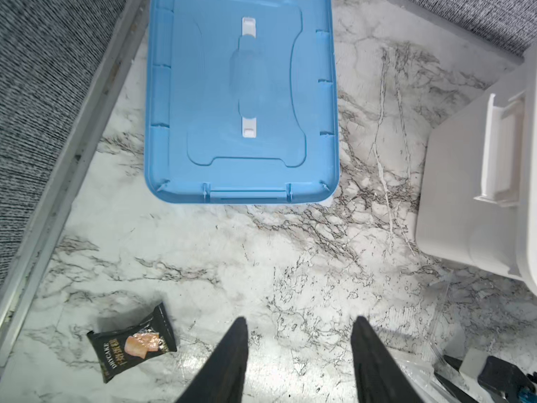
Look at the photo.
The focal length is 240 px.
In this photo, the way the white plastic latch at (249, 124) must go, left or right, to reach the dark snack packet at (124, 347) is left.
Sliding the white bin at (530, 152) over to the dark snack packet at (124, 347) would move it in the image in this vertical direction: down.
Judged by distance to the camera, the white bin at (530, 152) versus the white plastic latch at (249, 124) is closer.
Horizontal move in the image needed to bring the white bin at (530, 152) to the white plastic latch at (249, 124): left.
